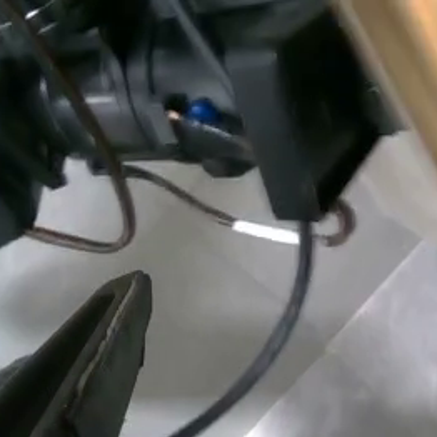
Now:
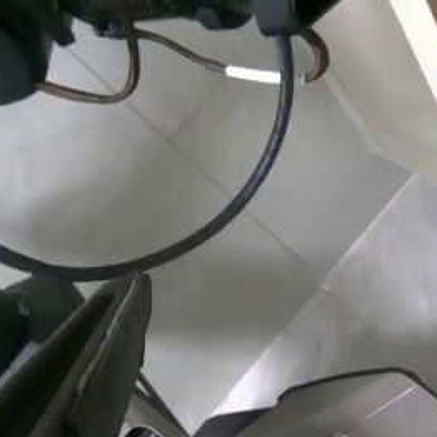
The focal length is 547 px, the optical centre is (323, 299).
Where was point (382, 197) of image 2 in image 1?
[393, 256]
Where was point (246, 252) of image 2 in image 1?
[245, 323]
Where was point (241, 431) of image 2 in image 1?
out of view
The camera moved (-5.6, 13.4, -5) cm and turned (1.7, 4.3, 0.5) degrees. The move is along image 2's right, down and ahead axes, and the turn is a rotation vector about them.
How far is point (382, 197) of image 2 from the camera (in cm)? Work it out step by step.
In image 1: (393, 256)
Lens distortion: small
Without the rotation = (393, 256) rotated by (-1.7, -4.3, -0.5) degrees = (351, 272)
Parallax in y = 272 - 197 = 75 px
Pixels from centre = 272 - 299 = -27 px
Depth = (focal length * move down - pixels from centre * move ahead) / parallax = (547 * 13.4 - (-27) * (-5)) / 75 = (7329.8 - 135) / 75 = 7194.8 / 75 = 95.9 cm
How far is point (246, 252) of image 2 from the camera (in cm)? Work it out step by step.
In image 1: (245, 323)
Lens distortion: small
Without the rotation = (245, 323) rotated by (-1.7, -4.3, -0.5) degrees = (203, 341)
Parallax in y = 341 - 252 = 89 px
Pixels from centre = 341 - 299 = 42 px
Depth = (focal length * move down - pixels from centre * move ahead) / parallax = (547 * 13.4 - 42 * (-5)) / 89 = (7329.8 - (-210)) / 89 = 7539.8 / 89 = 84.7 cm
